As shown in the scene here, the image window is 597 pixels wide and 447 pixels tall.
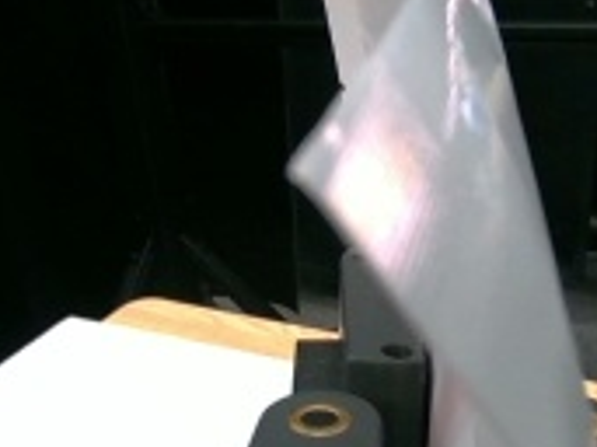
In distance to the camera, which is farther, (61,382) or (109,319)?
(109,319)

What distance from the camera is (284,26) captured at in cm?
130.6

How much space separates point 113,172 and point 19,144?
23.4cm

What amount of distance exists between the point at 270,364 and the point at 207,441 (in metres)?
0.084

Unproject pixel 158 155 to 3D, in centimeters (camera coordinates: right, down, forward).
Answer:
(-27.5, -13.3, 153.8)

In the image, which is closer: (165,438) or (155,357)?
(165,438)

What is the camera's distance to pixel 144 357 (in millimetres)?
558

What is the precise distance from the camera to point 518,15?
154.1 centimetres

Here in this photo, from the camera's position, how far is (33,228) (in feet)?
4.451

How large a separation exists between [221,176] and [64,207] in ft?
1.168

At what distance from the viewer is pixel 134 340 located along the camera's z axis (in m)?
0.584

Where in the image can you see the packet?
[455, 253]

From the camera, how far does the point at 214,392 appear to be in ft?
1.668

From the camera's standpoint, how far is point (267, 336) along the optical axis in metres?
0.570

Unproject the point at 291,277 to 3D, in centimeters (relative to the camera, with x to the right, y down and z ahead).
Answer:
(-1.4, 12.6, 174.4)

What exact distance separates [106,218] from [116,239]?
54 millimetres

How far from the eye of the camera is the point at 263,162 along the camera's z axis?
1629mm
